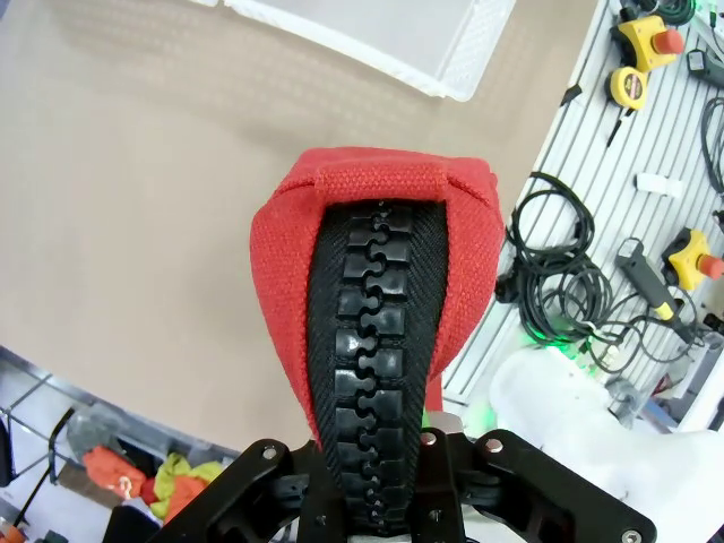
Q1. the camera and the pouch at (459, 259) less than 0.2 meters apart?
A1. Yes

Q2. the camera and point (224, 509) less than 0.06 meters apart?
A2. No

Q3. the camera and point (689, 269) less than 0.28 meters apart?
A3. No

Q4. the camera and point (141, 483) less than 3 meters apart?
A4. Yes

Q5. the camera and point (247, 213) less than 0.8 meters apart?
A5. Yes

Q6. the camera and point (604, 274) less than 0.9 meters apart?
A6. Yes

